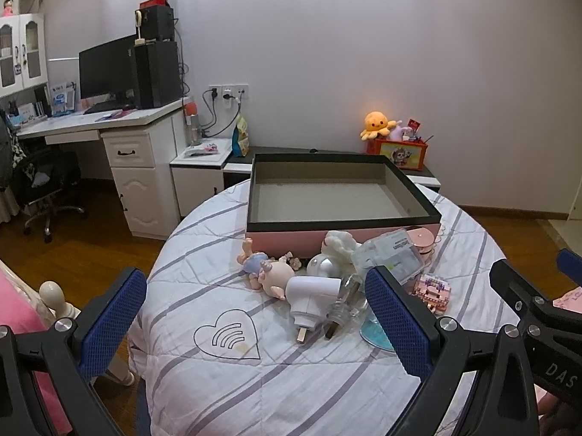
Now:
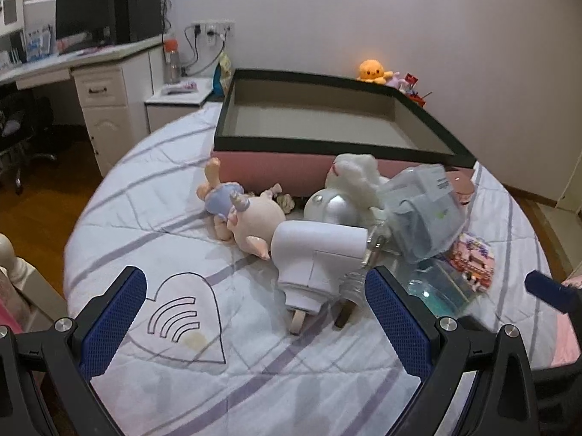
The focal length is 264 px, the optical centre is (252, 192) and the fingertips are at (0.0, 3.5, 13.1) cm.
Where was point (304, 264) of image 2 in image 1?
[304, 300]
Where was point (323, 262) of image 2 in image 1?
[315, 300]
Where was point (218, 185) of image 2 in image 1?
[251, 255]
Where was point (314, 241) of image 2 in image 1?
[310, 288]
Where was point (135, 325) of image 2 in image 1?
[203, 341]
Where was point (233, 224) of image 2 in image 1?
[262, 279]
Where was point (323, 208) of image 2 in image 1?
[317, 267]
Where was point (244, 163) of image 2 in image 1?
[267, 239]
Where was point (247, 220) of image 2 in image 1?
[271, 276]
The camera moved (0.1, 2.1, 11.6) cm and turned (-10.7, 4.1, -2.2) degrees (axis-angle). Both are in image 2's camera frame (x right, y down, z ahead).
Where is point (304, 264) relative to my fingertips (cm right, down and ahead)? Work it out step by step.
Same point in image 1: (304, 300)
Lens distortion: too large to triangulate
Estimated depth: about 14.1 cm
Right of the camera: about 2.9 cm
Down from the camera: about 4.0 cm
From the fingertips = (right, down, depth) - fingertips = (2.9, 4.0, 14.1) - (0.0, 3.5, 13.1) = (2.9, 0.5, 1.0) cm
Would closing now pinch that exact spot? maybe
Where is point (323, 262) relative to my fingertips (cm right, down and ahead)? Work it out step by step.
Same point in image 1: (315, 300)
Lens distortion: too large to triangulate
Estimated depth: about 13.8 cm
Right of the camera: about 3.9 cm
Down from the camera: about 3.9 cm
From the fingertips = (right, down, depth) - fingertips = (3.9, 3.9, 13.8) - (0.0, 3.5, 13.1) = (3.9, 0.4, 0.7) cm
Would closing now pinch that exact spot? maybe
